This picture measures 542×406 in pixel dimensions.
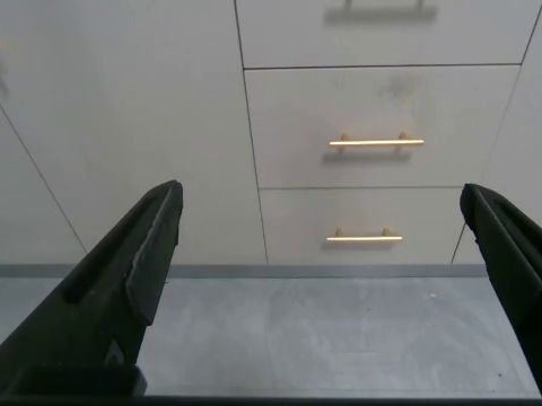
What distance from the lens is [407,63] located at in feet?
1.805

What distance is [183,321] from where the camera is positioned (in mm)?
823

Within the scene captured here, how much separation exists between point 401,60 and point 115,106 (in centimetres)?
46.4

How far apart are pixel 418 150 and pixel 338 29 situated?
26.4 cm

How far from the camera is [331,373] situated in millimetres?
707

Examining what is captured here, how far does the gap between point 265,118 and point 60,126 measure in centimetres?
35.5

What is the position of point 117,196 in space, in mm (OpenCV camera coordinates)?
(-304, -13, 764)

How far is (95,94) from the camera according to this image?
0.615 metres

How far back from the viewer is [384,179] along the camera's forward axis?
700 mm

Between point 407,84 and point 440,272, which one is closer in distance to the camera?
point 407,84

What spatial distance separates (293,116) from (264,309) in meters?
0.436

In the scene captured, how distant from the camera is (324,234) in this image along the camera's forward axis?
814 mm

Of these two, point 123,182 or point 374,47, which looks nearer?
point 374,47

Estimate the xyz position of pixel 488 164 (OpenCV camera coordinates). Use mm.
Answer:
(410, -74, 664)

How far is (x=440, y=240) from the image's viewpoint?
812 mm

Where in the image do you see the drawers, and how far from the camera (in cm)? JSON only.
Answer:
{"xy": [377, 124], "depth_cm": 62.2}

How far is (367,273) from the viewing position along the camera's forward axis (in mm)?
880
